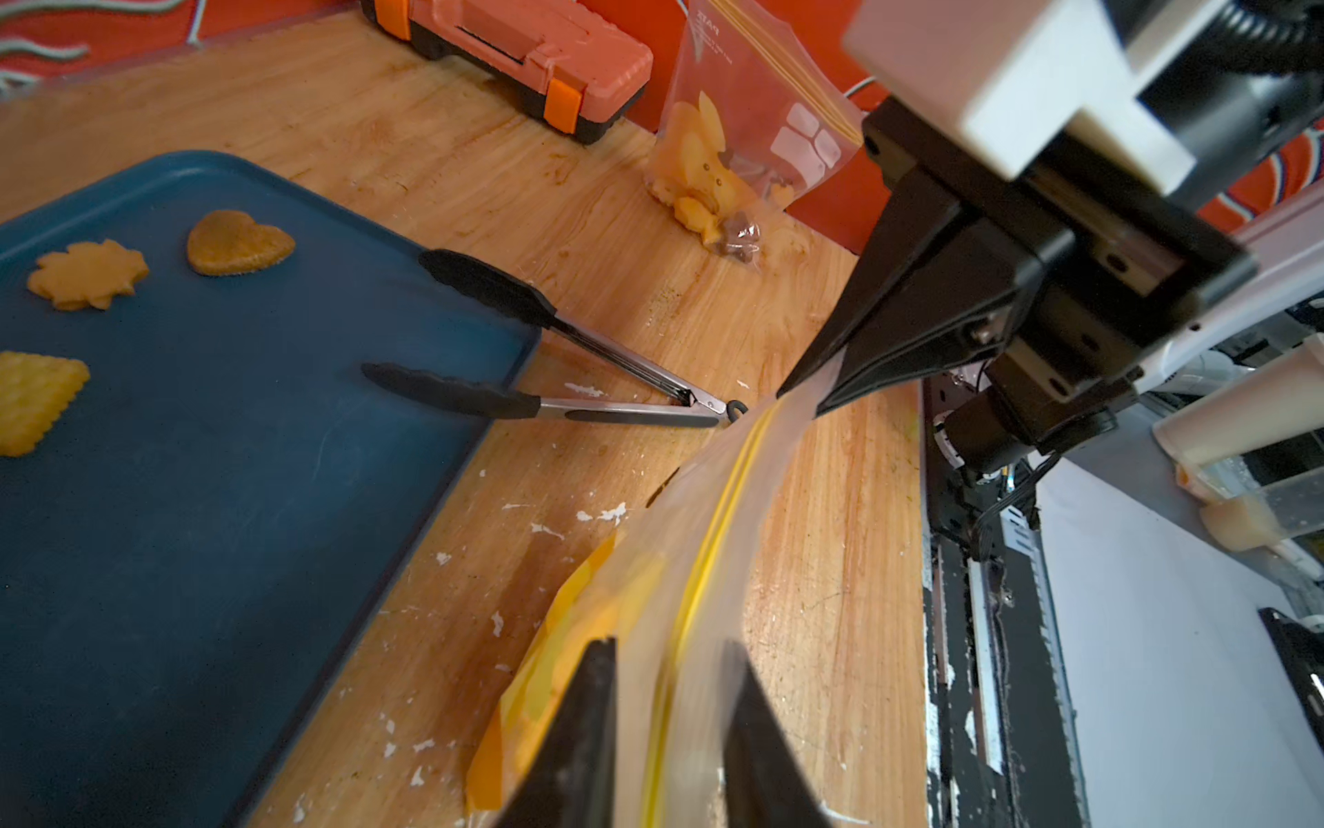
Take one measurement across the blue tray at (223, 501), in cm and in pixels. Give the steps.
Physical size ≈ 35.3 cm
Opposite edges: (269, 172), (269, 777)
Size in pixels = 777 - 172 = 605 px
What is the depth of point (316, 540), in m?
0.232
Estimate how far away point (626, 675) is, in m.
0.090
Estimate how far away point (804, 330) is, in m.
0.474
